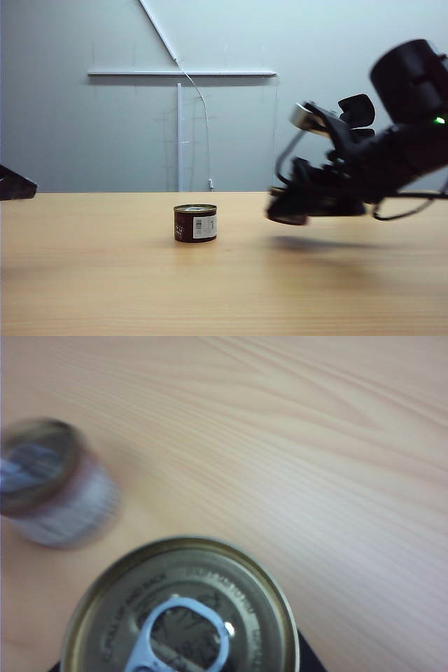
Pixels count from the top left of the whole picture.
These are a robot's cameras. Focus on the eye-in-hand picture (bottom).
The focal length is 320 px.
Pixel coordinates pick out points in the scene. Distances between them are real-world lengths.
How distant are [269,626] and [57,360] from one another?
336mm

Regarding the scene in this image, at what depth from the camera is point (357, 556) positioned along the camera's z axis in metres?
0.149

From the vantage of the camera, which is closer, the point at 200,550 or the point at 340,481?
the point at 200,550

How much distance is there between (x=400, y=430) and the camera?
19.0 centimetres

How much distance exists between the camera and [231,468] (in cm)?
19.4

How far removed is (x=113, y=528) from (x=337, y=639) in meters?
0.127

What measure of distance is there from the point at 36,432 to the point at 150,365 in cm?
13.7

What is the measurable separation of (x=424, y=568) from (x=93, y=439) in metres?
0.217

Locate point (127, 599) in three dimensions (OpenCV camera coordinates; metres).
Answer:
(-0.027, 0.026, 0.085)

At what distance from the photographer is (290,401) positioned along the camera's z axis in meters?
0.220

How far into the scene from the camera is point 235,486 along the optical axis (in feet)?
0.605

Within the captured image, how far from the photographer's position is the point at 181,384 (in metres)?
0.253

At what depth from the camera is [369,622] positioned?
0.132 meters

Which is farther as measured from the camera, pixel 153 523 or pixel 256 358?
pixel 256 358

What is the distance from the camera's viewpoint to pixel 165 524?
177 millimetres

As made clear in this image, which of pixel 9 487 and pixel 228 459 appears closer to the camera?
pixel 9 487

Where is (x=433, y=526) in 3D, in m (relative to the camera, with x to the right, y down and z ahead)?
(0.098, 0.011, 0.152)
